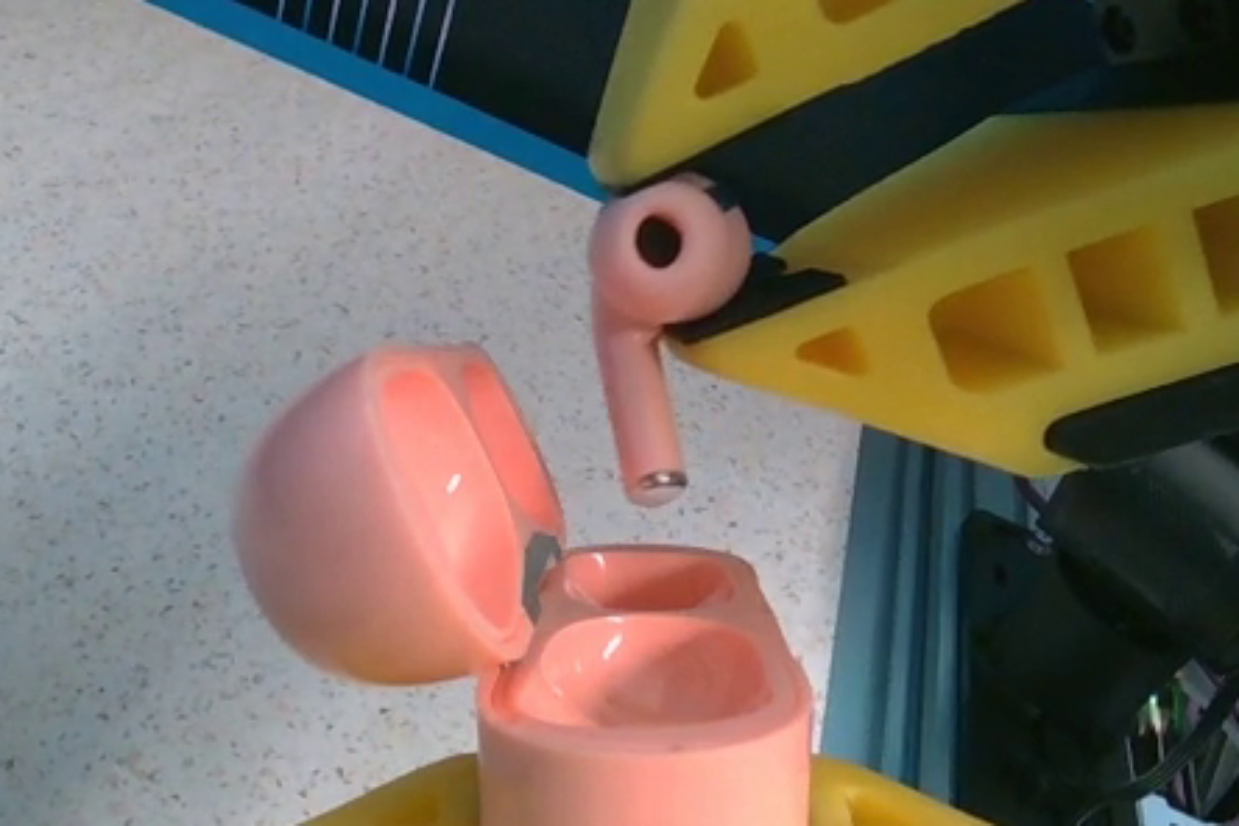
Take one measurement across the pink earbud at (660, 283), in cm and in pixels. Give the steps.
Actual size ~ 2.6 cm
Edge pixels: (614, 441), (692, 179)
Size in pixels = sqrt((692 - 614)**2 + (441 - 179)**2) = 273 px
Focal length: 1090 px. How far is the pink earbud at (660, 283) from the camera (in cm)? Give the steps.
Depth = focal length * actual size / size in pixels = 1090 * 2.6 / 273 = 10.4 cm
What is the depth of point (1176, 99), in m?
0.109
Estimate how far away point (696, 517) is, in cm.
46.3
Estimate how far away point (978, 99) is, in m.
0.628
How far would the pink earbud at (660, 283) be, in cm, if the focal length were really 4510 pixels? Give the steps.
Depth = focal length * actual size / size in pixels = 4510 * 2.6 / 273 = 43.0 cm
